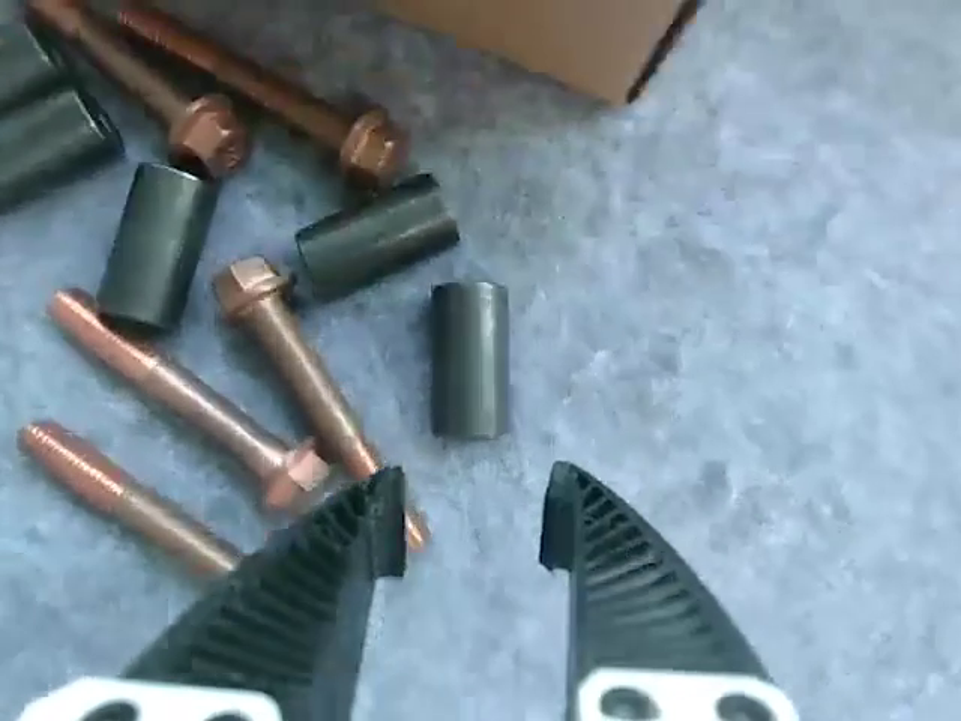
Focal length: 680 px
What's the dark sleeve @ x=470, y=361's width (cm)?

1.8cm

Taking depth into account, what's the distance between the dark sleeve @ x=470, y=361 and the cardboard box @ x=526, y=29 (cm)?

7.6cm

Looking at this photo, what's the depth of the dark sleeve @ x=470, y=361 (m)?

0.155m

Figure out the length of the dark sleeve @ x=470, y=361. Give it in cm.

3.6cm

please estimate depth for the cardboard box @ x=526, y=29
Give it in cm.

15.3cm

